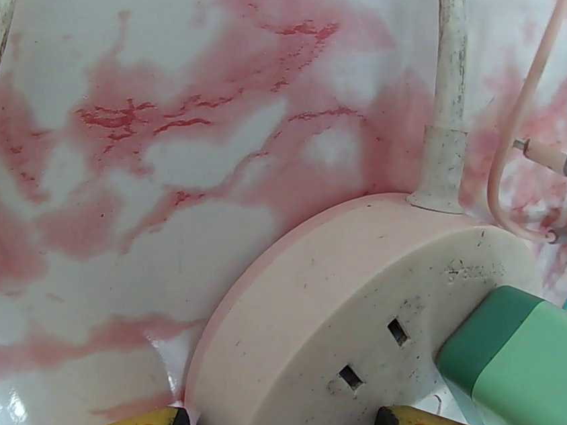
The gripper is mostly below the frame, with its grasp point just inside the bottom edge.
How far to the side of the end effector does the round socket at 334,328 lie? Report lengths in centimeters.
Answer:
1.4 right
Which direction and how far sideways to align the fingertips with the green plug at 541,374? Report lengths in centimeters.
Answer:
5.5 right
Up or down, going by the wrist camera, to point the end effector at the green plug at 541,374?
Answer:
up
